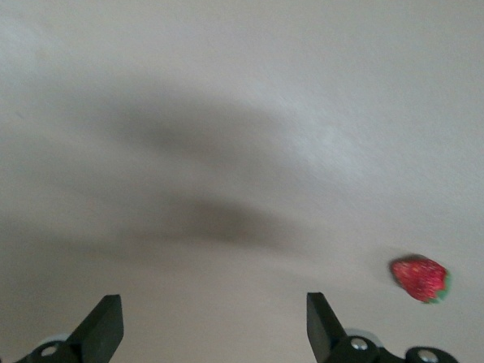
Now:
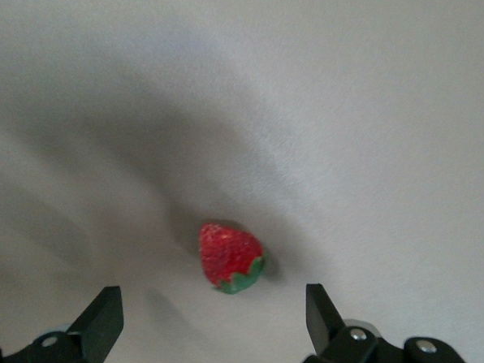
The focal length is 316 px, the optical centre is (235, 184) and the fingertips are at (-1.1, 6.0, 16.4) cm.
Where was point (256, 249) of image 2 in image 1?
[442, 271]
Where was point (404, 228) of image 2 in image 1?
out of view
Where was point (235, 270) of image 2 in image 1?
[435, 289]
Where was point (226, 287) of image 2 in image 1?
[434, 301]
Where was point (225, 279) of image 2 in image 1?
[430, 296]
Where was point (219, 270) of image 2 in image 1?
[422, 291]
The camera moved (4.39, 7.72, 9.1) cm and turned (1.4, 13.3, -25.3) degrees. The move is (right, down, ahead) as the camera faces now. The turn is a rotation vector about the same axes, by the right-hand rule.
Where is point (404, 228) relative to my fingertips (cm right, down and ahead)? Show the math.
Same point in image 1: out of view, so can't triangulate
Depth by eye ≈ 17.7 cm
Right of the camera = (x - centre x) * depth / focal length = (404 - 235) * 17.7 / 316 = 9.5 cm
Down from the camera = (y - centre y) * depth / focal length = (228 - 184) * 17.7 / 316 = 2.5 cm
Offset = (right, down, depth) - fingertips = (9.5, 2.5, 17.7) - (-1.1, 6.0, 16.4) = (10.6, -3.5, 1.3) cm
Between the fingers? no
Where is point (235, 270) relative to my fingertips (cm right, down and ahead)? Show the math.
Same point in image 1: (435, 289)
Lens distortion: small
Corrected for the turn = (435, 289) rotated by (-1.4, -13.3, 25.3) degrees = (290, 342)
Shift in y = 342 - 270 = 72 px
Pixels from centre = 342 - 184 = 158 px
Depth = (focal length * move down - pixels from centre * move ahead) / shift = (316 * 7.72 - 158 * 9.1) / 72 = (2439.52 - 1437.8) / 72 = 1001.72 / 72 = 13.9 cm
Right of the camera = (x - centre x) * depth / focal length = (235 - 235) * 13.9 / 316 = 0.0 cm
Down from the camera = (y - centre y) * depth / focal length = (270 - 184) * 13.9 / 316 = 3.8 cm
Offset = (right, down, depth) - fingertips = (0.0, 3.8, 13.9) - (-1.1, 6.0, 16.4) = (1.1, -2.2, -2.5) cm
Between the fingers? no
